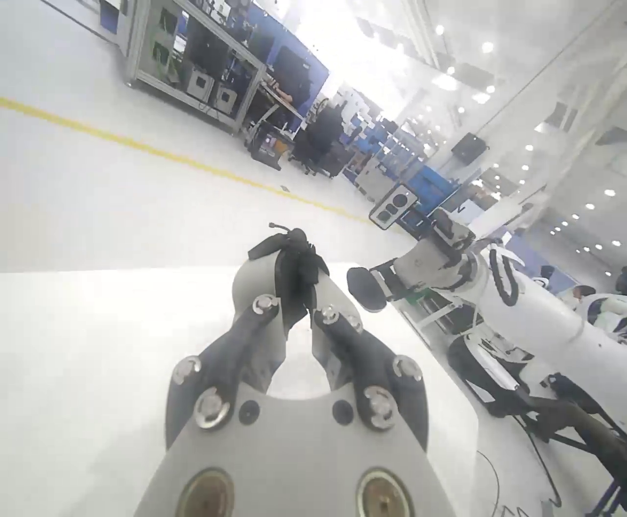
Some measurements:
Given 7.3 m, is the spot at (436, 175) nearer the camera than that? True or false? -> true
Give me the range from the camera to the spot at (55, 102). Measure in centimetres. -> 143.7 cm
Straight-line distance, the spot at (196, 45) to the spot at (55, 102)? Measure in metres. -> 1.694 m
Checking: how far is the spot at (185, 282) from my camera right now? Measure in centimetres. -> 37.5 cm
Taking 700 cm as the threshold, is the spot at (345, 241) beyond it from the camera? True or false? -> false
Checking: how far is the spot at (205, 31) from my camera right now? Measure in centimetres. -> 235.0 cm
